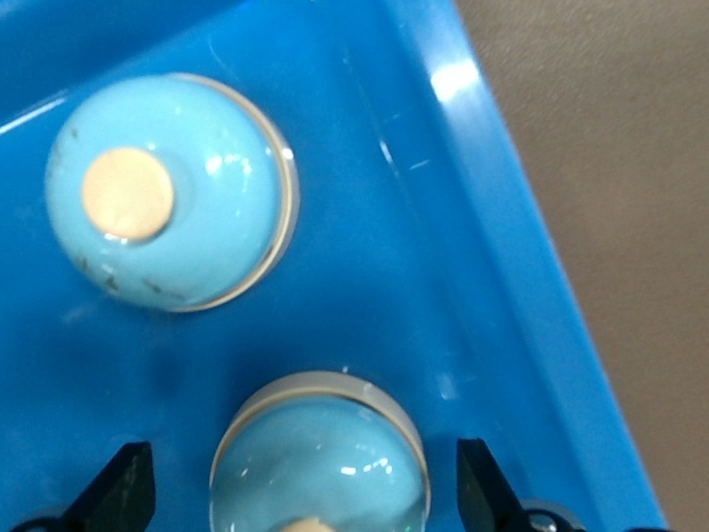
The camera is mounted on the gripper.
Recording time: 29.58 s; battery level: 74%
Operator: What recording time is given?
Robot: The recording time is 29.58 s.
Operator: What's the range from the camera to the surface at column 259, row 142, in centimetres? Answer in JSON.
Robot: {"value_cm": 12.4}
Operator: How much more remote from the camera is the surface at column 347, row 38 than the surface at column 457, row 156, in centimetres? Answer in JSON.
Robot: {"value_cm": 2.1}
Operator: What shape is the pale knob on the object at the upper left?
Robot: The pale knob is round.
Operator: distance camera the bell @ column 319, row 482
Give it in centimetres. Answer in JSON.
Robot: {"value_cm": 12.5}
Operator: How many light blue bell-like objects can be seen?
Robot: There are two light blue bell-like objects.
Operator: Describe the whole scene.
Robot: Light blue, shiny objects that look like call bells sit in a glossy blue tray, with a plain brownish surface to the right. Black gripper parts show along the bottom edge.
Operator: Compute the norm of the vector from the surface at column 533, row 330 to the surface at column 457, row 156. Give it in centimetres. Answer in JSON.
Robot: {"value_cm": 4.4}
